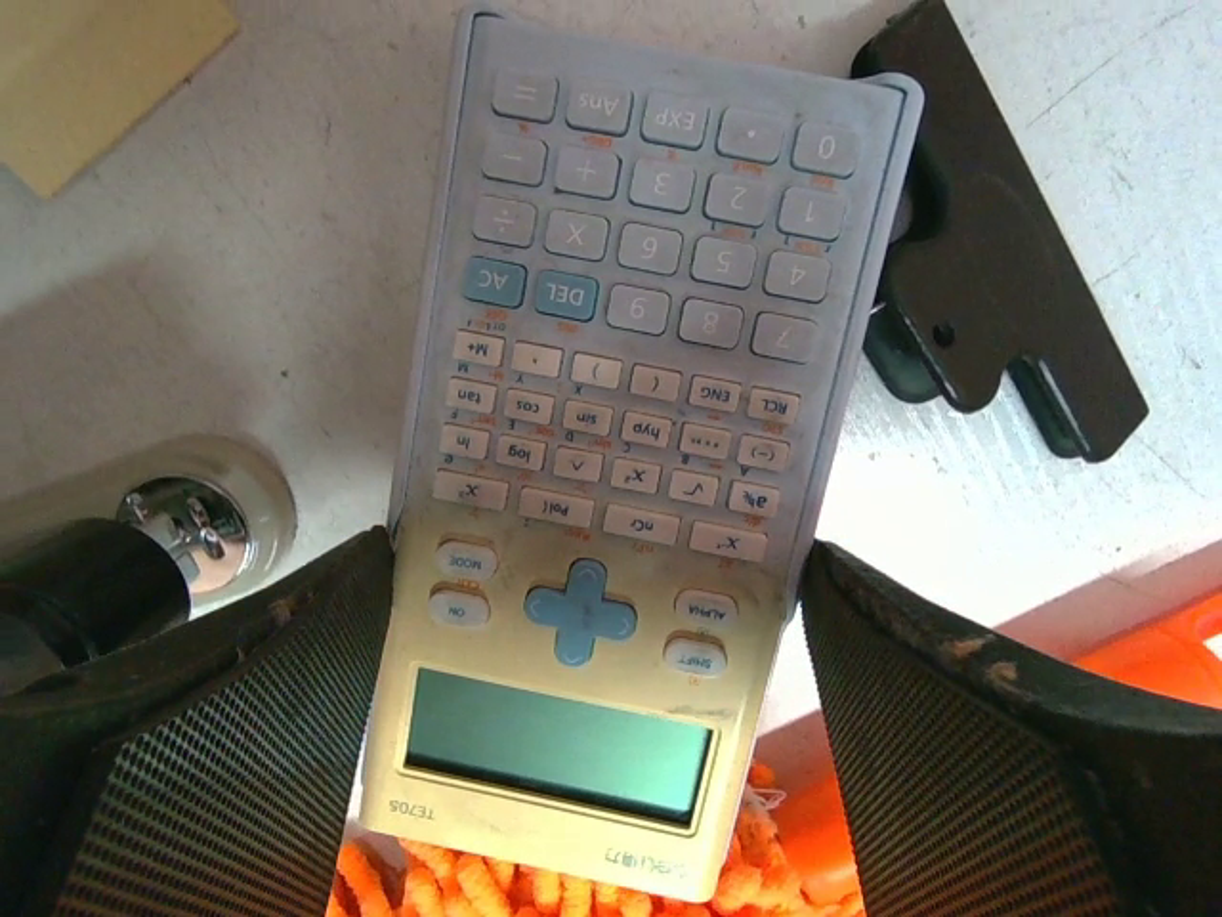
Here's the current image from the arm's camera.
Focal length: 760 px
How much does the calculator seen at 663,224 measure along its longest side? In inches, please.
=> About 5.4 in
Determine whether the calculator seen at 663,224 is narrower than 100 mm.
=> Yep
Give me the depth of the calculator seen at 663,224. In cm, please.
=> About 11.7 cm
